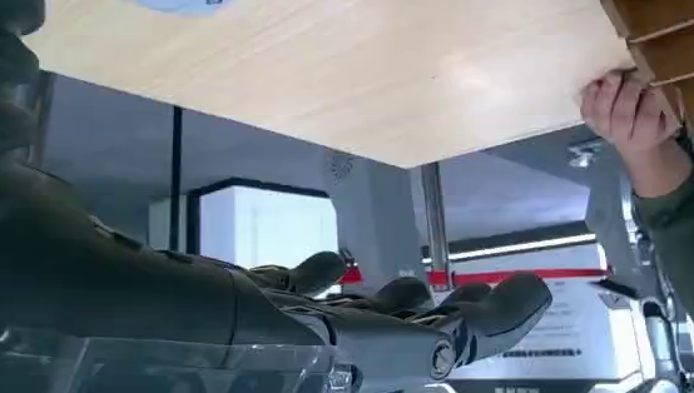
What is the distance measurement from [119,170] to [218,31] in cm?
318.0

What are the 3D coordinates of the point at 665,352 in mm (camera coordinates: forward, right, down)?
(1845, 1136, 559)

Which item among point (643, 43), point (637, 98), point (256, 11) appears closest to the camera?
point (643, 43)

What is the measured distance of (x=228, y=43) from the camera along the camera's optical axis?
0.386 meters

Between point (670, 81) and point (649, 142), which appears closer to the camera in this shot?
point (670, 81)

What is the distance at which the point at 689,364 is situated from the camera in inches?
71.01

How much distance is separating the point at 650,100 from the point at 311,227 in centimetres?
362.3

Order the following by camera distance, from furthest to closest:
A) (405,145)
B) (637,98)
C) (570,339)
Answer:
(570,339), (405,145), (637,98)

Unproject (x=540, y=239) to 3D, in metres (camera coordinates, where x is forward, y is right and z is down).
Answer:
(6.127, 2.255, 0.504)

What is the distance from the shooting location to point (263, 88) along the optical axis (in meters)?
0.471

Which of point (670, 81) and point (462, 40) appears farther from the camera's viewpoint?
point (462, 40)

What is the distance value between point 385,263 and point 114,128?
1.768 metres

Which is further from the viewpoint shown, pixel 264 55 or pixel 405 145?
pixel 405 145

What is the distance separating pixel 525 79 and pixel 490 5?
15.6cm

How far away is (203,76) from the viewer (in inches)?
17.31

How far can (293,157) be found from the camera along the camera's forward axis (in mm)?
3288

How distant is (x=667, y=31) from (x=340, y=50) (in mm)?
270

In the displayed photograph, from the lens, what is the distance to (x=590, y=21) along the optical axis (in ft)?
1.274

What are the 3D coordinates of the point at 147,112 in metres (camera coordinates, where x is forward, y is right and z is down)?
(2.496, -0.883, -0.382)

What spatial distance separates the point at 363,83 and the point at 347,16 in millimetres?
118

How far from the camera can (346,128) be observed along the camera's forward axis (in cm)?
59.1

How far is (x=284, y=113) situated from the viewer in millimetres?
533

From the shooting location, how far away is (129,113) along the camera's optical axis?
2508mm
